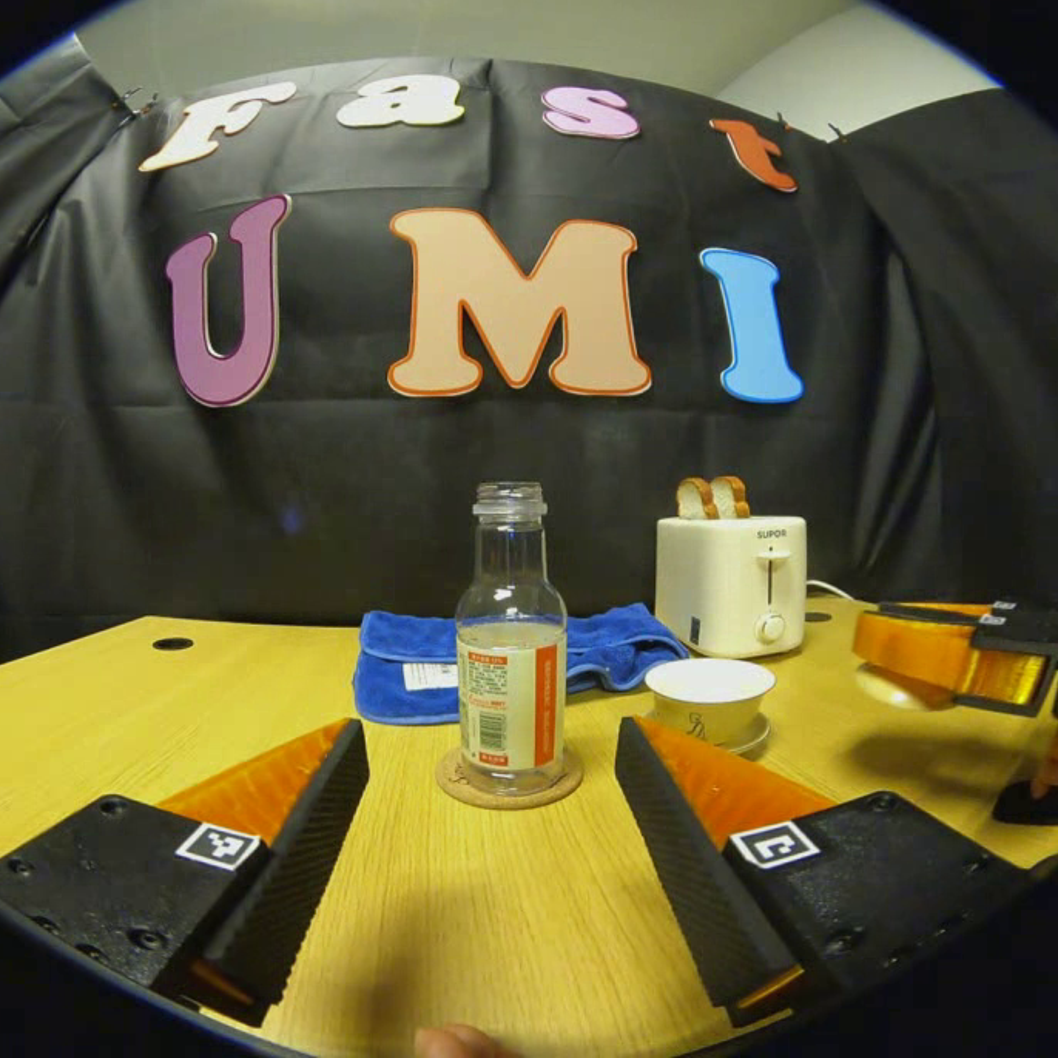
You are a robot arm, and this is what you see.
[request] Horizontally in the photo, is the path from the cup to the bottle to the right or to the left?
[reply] Left
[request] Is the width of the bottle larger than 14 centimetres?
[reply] No
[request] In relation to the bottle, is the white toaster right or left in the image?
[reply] Right
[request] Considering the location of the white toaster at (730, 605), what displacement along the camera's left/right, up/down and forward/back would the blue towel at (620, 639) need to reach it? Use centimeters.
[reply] Right by 11.3 centimetres / up by 3.6 centimetres / back by 1.4 centimetres
